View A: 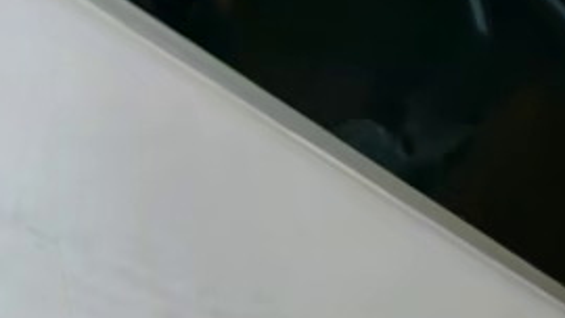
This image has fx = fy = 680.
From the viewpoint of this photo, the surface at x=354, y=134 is 0.92 m away.
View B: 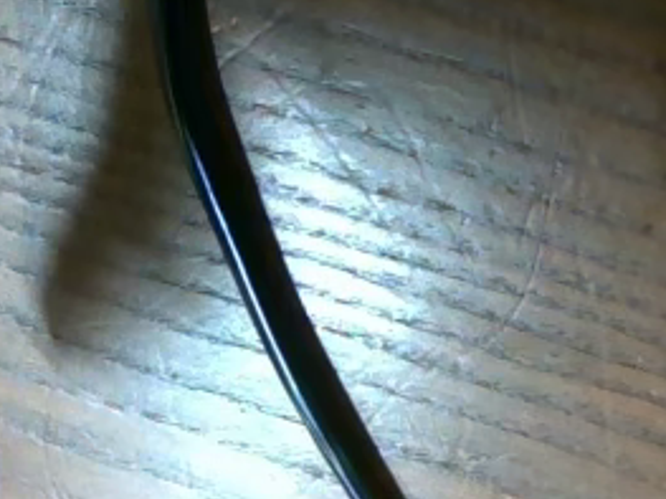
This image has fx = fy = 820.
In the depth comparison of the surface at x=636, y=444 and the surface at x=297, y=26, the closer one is the surface at x=297, y=26.
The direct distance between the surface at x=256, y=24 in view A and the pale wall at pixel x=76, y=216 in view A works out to 0.33 m.
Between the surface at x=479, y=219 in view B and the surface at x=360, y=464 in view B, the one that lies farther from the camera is the surface at x=360, y=464 in view B.
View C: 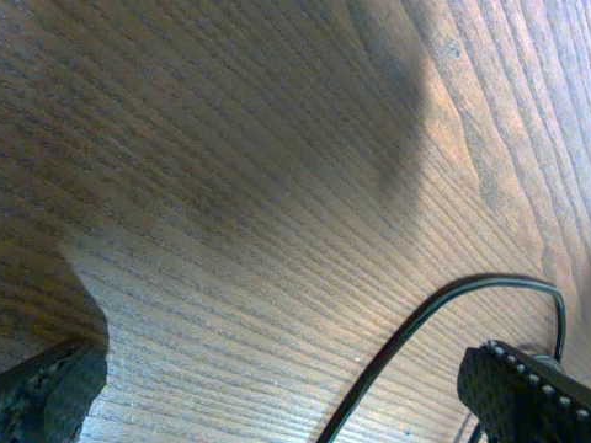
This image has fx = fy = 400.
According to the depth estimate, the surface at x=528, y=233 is 0.20 m from the camera.
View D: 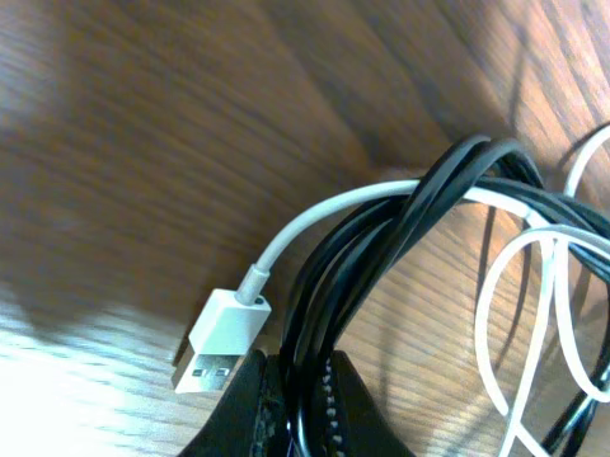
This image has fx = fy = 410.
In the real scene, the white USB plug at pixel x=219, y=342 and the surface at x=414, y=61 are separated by 0.08 m, point to point.
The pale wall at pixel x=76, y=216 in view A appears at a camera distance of 0.68 m.
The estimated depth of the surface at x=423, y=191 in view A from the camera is 0.96 m.
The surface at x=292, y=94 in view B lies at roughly 0.08 m from the camera.
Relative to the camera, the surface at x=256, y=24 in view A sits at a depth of 0.85 m.
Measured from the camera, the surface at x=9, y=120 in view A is 0.64 m away.
